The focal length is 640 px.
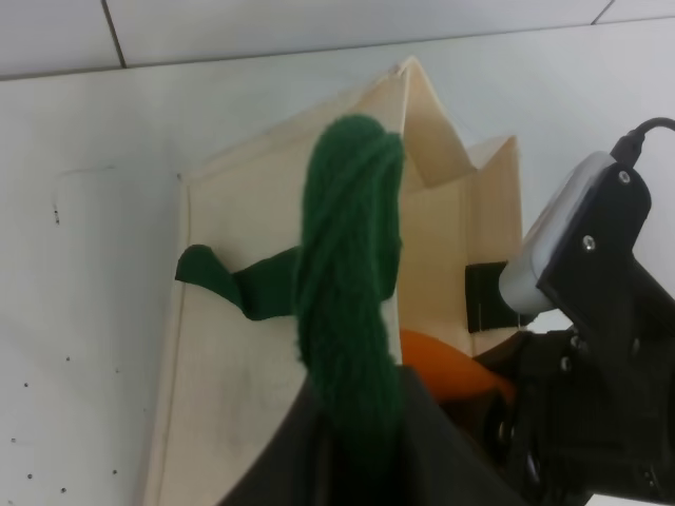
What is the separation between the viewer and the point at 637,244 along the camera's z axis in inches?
20.20

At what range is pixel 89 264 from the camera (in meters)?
0.444

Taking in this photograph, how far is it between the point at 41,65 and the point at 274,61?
0.165 meters

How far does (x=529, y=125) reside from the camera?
1.703 ft

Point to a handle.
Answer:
(348,265)

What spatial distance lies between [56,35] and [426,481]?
43.3 centimetres

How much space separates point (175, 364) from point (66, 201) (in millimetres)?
137

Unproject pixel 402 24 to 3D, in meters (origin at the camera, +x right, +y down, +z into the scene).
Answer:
(0.045, -0.178, 0.494)

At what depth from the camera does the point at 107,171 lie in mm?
459

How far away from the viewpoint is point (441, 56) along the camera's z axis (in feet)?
1.701

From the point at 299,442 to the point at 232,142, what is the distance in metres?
0.408

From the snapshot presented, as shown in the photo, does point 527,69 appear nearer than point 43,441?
No

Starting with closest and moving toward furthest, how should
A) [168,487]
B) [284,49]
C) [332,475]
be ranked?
[332,475], [168,487], [284,49]

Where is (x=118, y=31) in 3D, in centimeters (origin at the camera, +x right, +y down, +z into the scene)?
(-15.1, -15.2, 43.3)

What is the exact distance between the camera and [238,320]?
406mm

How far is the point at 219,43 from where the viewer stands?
47.1cm

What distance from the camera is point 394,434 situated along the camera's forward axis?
3.86 inches
